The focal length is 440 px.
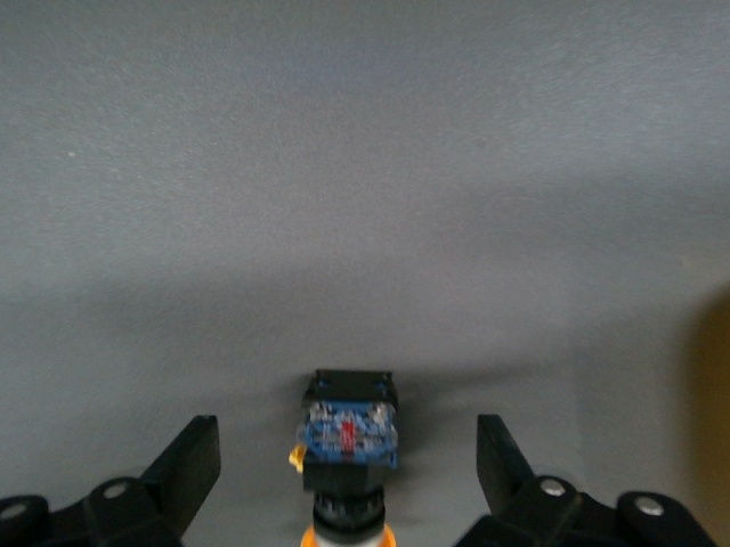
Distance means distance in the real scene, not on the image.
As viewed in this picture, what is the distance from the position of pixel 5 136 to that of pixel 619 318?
0.837 feet

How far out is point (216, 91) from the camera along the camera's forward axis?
16.6 centimetres

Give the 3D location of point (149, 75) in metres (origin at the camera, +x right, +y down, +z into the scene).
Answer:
(-0.082, -0.075, 0.165)

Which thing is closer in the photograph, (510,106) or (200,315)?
(510,106)

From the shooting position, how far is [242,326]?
0.609 feet

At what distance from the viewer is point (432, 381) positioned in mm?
189

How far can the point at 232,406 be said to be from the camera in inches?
7.63

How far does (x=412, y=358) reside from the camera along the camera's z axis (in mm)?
187

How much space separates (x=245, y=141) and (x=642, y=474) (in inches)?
8.65

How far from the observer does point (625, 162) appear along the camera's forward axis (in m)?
0.167

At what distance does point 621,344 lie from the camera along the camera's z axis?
0.595 feet

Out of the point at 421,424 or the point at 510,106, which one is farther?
the point at 421,424

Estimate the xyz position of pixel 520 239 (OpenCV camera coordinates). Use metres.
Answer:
(0.060, -0.014, 0.175)

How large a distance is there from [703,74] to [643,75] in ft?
0.070

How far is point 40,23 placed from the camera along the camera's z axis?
162 millimetres

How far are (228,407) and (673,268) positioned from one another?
194 mm

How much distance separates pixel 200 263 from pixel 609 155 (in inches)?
6.55

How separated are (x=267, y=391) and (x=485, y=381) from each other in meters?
0.094

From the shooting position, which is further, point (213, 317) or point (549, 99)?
point (213, 317)

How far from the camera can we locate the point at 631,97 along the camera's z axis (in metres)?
0.163

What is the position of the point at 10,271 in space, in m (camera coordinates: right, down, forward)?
(-0.149, -0.001, 0.182)
